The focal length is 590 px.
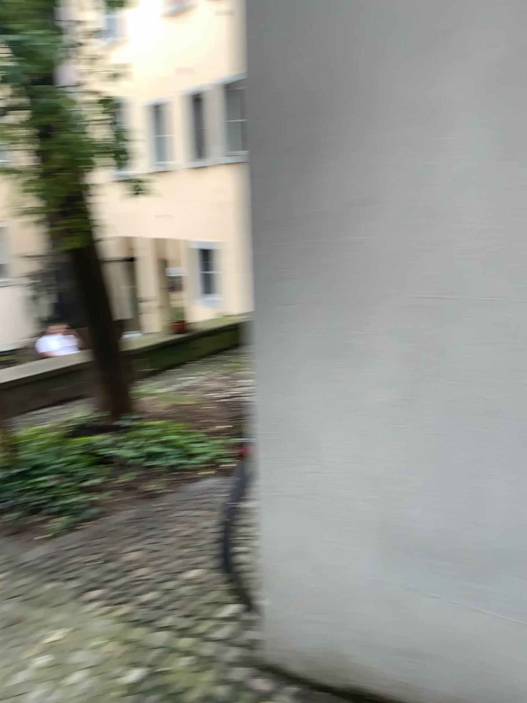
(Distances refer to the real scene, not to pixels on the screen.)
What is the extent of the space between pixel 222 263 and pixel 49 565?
81.6 inches

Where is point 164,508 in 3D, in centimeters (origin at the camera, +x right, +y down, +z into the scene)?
(-59, 100, 356)

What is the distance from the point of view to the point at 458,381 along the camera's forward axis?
147 cm

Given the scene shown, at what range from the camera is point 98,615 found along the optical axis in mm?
2480

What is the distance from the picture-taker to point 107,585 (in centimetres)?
272

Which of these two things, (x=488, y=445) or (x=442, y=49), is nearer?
(x=442, y=49)

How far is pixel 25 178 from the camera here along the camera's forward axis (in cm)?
351

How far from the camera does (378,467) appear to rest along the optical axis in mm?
1634

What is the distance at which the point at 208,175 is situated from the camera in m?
1.69

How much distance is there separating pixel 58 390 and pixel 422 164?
160 inches

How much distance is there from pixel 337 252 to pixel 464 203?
339 millimetres

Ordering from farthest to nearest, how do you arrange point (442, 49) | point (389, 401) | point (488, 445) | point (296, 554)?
1. point (296, 554)
2. point (389, 401)
3. point (488, 445)
4. point (442, 49)

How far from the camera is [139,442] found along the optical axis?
4543mm

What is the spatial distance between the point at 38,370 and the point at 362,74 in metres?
3.91

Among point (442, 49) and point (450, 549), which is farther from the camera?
point (450, 549)

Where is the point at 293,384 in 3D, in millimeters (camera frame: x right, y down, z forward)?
(91, 119, 1711)

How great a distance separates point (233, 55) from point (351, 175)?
1.54 ft

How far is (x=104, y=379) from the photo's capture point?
4926mm

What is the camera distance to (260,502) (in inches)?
73.2

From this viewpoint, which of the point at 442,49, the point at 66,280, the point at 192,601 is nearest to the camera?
the point at 442,49

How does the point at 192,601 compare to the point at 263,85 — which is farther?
the point at 192,601

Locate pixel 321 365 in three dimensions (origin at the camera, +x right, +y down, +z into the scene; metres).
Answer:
(0.17, 0.06, 1.65)

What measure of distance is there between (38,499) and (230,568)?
214 cm
